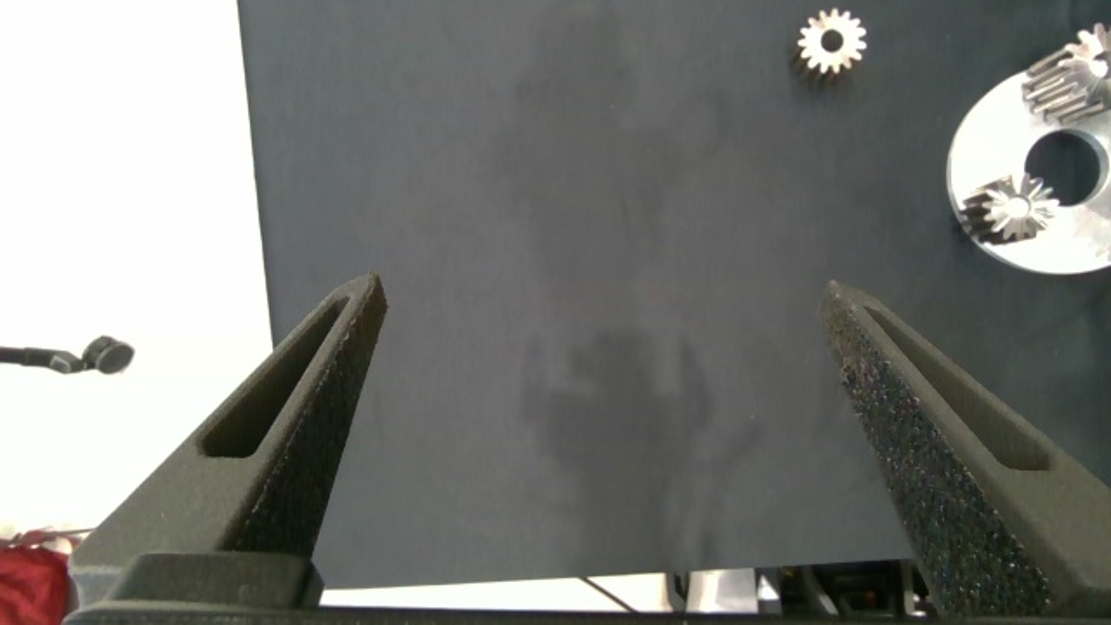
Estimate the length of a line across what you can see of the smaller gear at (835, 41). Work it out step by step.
Physical span ≈ 4.0 cm
Endpoints: (799, 45), (863, 39)
Span in pixels = √((863 − 799)² + (45 − 39)²) = 64 px
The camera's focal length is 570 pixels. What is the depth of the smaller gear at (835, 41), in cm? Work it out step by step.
Distance from the camera = focal length × physical span / span in pixels = 570 × 4.0 / 64 = 35.6 cm
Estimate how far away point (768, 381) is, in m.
0.40
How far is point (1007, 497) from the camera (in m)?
0.07
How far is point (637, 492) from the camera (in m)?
0.41
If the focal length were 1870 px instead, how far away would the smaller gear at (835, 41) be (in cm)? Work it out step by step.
Distance from the camera = focal length × physical span / span in pixels = 1870 × 4.0 / 64 = 116.9 cm
